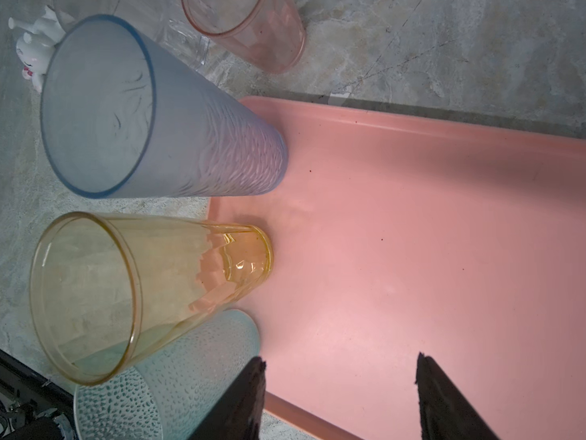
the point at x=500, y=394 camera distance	18 cm
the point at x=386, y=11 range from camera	22 cm
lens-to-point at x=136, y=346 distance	15 cm
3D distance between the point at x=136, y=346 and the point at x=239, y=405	9 cm
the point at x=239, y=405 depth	8 cm
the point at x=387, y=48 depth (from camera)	22 cm
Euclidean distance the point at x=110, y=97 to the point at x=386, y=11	21 cm
